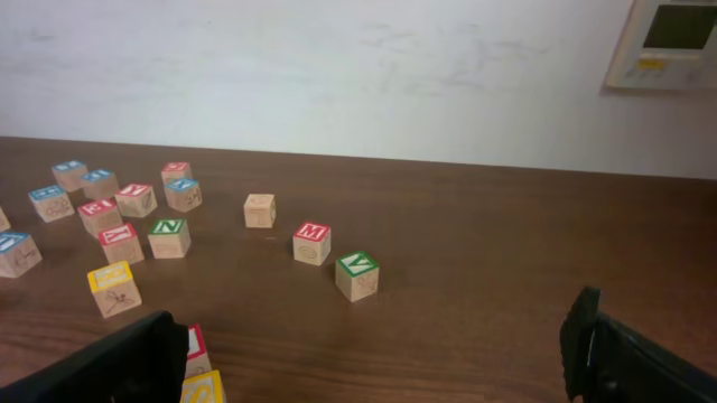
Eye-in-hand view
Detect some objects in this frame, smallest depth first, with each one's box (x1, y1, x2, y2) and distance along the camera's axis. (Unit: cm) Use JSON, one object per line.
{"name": "wooden alphabet block", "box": [87, 261, 142, 318], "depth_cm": 30.4}
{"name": "wooden alphabet block", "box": [335, 252, 380, 302], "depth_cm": 32.4}
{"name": "wooden alphabet block", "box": [99, 223, 145, 264], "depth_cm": 35.7}
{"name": "wooden alphabet block", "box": [294, 222, 330, 265], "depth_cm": 36.8}
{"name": "wooden alphabet block", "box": [148, 219, 192, 259], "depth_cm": 36.9}
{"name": "wooden alphabet block", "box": [78, 199, 122, 237], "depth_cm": 39.9}
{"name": "wooden alphabet block", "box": [244, 194, 276, 228], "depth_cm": 42.1}
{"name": "wooden alphabet block", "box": [29, 185, 75, 223], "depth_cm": 42.5}
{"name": "wooden alphabet block", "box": [115, 184, 157, 218], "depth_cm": 43.4}
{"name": "wooden alphabet block", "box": [165, 179, 203, 213], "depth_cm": 45.1}
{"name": "wooden alphabet block", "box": [82, 169, 119, 200], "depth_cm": 46.4}
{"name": "wooden alphabet block", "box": [53, 160, 87, 193], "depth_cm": 48.4}
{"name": "wooden alphabet block", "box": [161, 162, 193, 186], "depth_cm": 49.0}
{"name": "white wall thermostat", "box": [606, 0, 717, 90], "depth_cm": 50.5}

